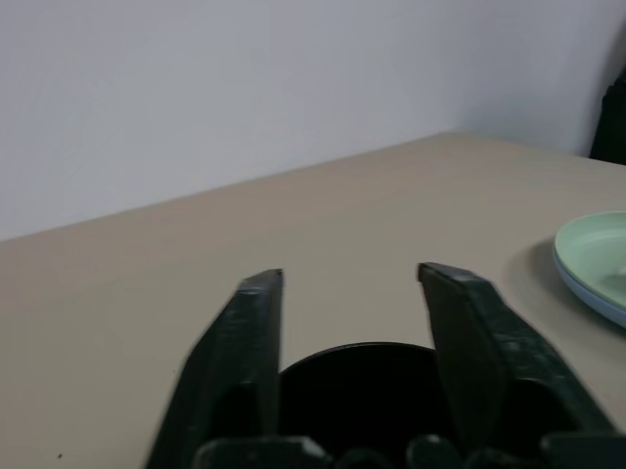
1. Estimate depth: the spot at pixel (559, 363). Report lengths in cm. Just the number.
6.3
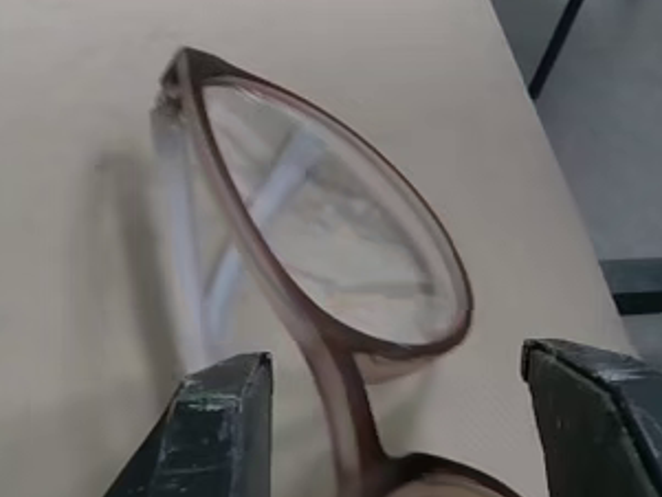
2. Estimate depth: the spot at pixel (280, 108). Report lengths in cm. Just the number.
15.2
